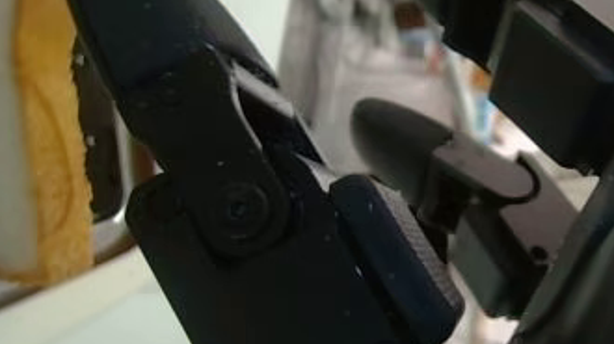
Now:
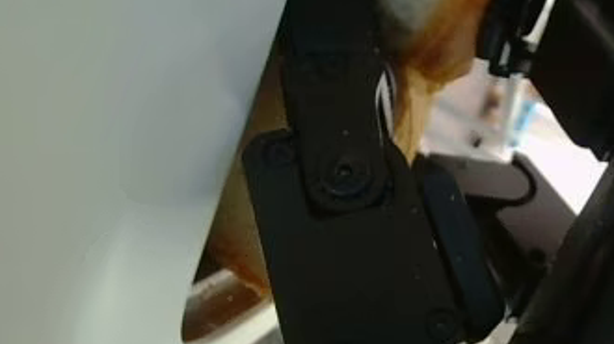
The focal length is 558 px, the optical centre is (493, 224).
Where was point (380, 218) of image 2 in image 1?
moved
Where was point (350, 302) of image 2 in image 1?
moved
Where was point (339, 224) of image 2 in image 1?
moved
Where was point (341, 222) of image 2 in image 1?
moved
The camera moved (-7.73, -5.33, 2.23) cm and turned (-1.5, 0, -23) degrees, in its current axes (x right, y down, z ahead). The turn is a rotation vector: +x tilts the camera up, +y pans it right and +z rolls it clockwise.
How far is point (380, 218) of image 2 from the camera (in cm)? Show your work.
Match in image 1: it moved, so can't triangulate
Depth by eye ≈ 7.7 cm
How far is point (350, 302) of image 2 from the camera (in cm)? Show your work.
Match in image 1: it moved, so can't triangulate
Depth by eye ≈ 7.3 cm
